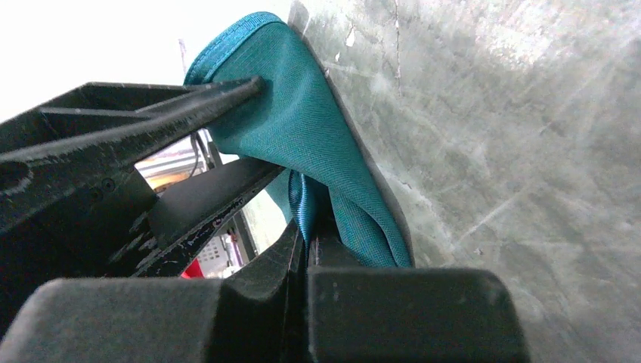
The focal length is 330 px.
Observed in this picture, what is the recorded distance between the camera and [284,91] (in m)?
0.121

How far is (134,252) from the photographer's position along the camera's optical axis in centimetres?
12.3

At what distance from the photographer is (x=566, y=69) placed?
50 millimetres

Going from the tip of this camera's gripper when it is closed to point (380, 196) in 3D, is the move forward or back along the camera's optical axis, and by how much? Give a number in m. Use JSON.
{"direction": "back", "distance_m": 0.043}

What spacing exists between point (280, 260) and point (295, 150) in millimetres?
37

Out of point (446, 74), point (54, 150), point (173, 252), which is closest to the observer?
point (446, 74)

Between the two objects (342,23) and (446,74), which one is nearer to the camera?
(446,74)

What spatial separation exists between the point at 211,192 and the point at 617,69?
0.415 ft

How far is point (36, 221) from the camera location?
0.114 metres

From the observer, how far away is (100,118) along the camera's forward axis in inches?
4.58

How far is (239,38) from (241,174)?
2.13 inches

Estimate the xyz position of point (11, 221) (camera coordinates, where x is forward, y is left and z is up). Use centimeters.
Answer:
(8.9, 8.6, -1.1)

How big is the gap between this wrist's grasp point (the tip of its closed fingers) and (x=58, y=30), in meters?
0.517

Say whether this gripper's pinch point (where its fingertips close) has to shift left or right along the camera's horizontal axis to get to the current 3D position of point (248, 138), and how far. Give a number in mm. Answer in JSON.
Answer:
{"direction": "left", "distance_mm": 24}

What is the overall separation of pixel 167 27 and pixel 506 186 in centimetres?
57.4

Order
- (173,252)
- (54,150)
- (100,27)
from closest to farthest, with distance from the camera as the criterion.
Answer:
(54,150) → (173,252) → (100,27)

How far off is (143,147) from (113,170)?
1.2 centimetres

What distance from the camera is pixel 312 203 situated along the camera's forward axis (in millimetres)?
120

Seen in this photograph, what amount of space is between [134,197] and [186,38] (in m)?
0.401

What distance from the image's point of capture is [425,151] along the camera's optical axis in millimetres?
83

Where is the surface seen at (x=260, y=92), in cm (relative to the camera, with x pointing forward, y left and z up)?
(12.4, 2.5, 3.3)

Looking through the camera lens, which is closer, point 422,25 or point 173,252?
point 422,25

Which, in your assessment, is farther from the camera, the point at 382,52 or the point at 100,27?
the point at 100,27

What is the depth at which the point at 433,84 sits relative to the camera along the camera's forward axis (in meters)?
0.075

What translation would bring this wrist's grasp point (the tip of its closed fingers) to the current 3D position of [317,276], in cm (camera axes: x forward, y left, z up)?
(-11.5, -0.5, 0.9)

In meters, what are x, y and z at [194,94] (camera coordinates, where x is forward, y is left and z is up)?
(0.122, 0.049, 0.032)

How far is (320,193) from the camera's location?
121 mm
